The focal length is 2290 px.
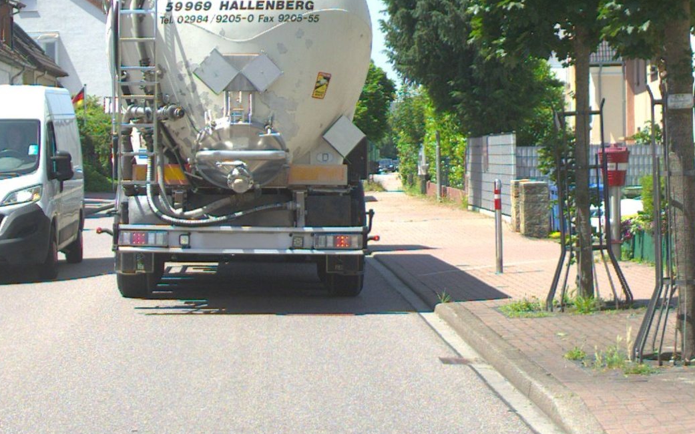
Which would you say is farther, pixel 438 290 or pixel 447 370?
pixel 438 290

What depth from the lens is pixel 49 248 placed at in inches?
1079

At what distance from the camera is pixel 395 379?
15133 millimetres

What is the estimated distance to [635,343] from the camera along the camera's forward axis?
1630 centimetres

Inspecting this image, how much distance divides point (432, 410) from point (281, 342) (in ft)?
15.8

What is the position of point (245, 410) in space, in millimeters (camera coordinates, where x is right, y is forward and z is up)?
(-590, 13265, -1114)

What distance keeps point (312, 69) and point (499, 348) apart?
454cm

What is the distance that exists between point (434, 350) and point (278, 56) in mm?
4123

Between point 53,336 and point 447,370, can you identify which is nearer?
point 447,370

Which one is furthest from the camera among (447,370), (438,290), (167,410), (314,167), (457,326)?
(438,290)

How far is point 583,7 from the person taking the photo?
18802 millimetres

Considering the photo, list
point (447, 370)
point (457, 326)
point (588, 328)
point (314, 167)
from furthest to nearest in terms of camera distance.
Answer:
point (314, 167), point (457, 326), point (588, 328), point (447, 370)

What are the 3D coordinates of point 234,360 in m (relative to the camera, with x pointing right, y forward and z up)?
(-0.82, 16.53, -1.03)

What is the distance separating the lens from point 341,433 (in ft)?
40.2

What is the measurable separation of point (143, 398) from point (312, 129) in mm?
7253

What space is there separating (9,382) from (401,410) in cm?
287

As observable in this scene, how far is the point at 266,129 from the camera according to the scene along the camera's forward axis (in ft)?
67.3

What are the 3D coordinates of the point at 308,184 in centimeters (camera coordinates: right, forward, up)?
(-37, 2125, 30)

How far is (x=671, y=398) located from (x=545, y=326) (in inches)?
196

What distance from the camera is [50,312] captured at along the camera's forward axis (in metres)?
21.1

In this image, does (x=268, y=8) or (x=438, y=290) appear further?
(x=438, y=290)

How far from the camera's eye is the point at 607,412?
12.4m

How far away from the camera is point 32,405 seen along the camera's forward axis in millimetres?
13490
